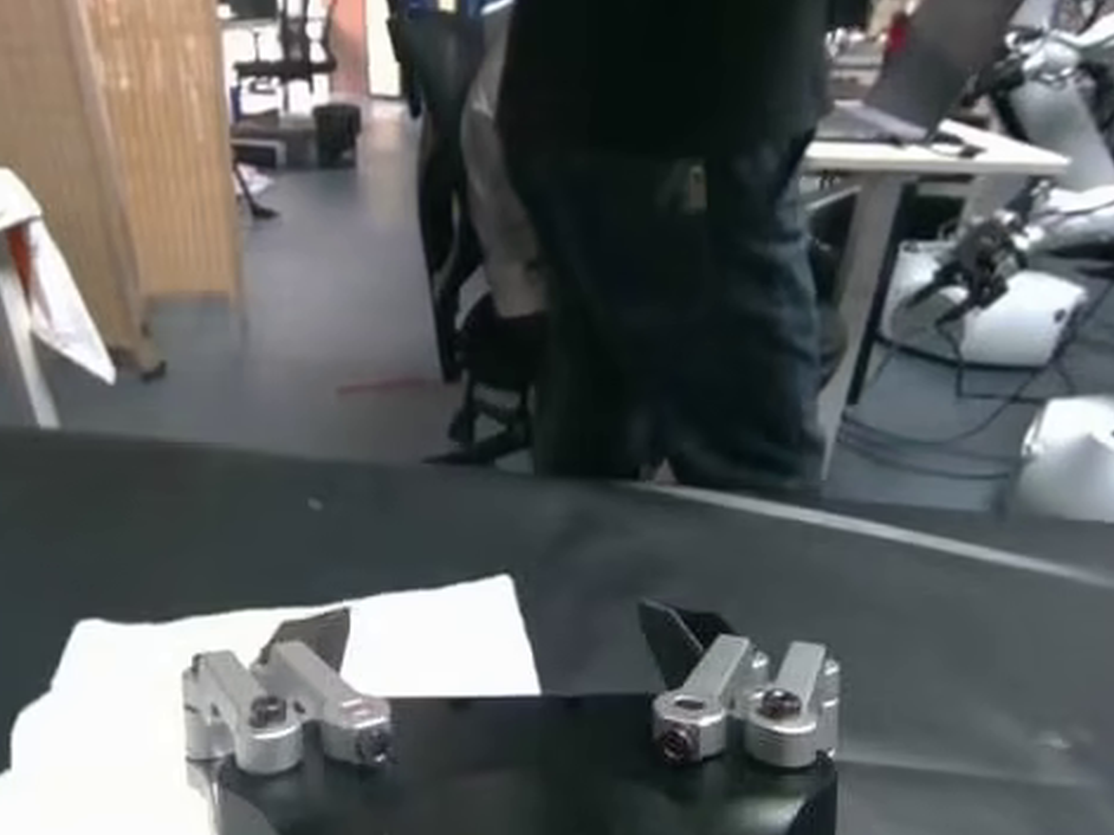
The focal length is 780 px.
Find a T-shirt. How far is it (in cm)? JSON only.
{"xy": [675, 74], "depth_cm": 70.1}
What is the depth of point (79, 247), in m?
2.030
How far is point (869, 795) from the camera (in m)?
0.233
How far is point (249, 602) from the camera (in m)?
0.306
